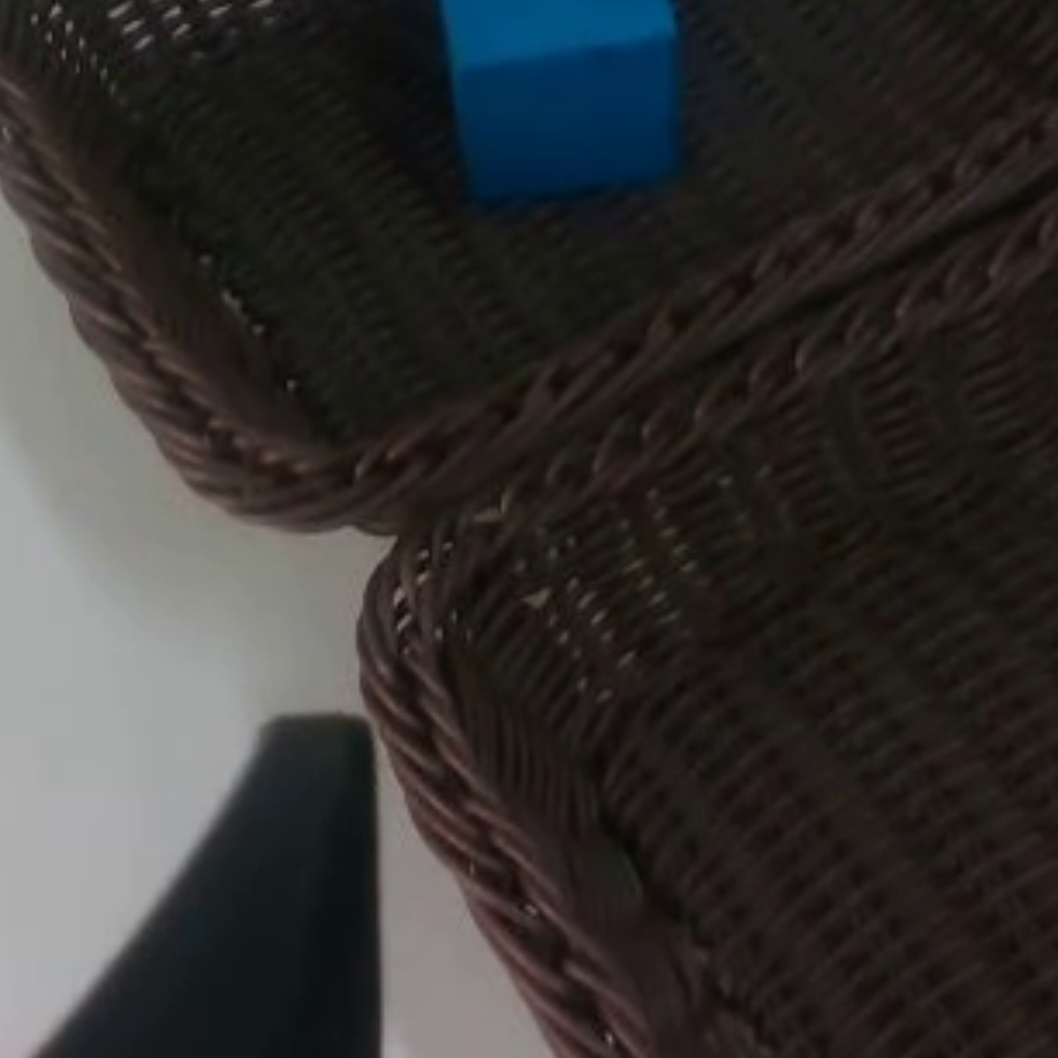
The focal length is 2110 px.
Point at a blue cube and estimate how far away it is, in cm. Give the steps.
Pixel: (554, 32)
Edge pixels: (448, 57), (674, 25)
Span in pixels = sqrt((674 - 448)^2 + (57 - 25)^2) = 228 px
Actual span ≈ 5.0 cm
Distance from the camera = focal length * actual span / span in pixels = 2110 * 5.0 / 228 = 46.3 cm
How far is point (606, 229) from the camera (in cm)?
49.5
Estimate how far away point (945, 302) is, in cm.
42.5
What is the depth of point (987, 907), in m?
0.405
